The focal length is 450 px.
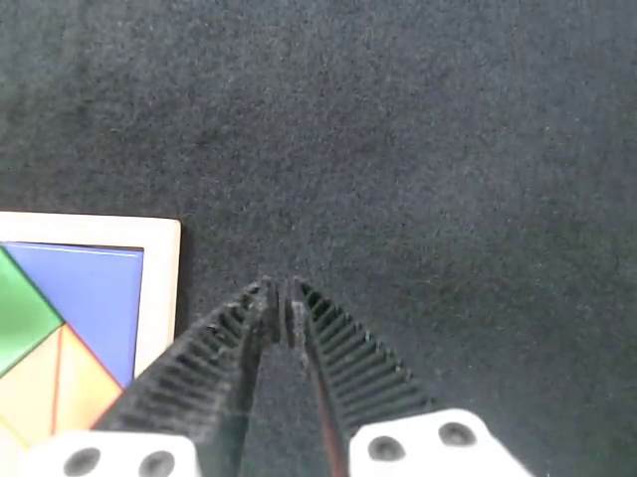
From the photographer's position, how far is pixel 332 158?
0.531ft

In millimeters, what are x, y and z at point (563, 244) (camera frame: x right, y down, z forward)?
(89, 5, 160)

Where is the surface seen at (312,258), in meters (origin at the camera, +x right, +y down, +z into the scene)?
(0.000, 0.010, 0.160)

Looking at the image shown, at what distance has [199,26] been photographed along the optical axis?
164 millimetres

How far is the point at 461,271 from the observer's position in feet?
0.53

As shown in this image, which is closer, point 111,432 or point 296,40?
point 111,432

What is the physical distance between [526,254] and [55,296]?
0.533 ft

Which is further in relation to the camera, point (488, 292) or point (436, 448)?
point (488, 292)

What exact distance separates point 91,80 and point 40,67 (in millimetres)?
19

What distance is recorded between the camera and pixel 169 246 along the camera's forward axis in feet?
0.51

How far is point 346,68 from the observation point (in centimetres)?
16.3

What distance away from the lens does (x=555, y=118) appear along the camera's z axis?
0.533 feet

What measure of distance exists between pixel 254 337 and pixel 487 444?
54mm

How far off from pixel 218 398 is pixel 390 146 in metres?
0.11

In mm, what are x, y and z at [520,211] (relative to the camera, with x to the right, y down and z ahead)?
(73, -7, 161)

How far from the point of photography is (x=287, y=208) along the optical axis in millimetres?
161

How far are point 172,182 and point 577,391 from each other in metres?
0.16

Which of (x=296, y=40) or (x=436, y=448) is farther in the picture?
(x=296, y=40)

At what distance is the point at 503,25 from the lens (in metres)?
0.16

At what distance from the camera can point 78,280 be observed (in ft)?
0.50

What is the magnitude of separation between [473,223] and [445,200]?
1.3 centimetres
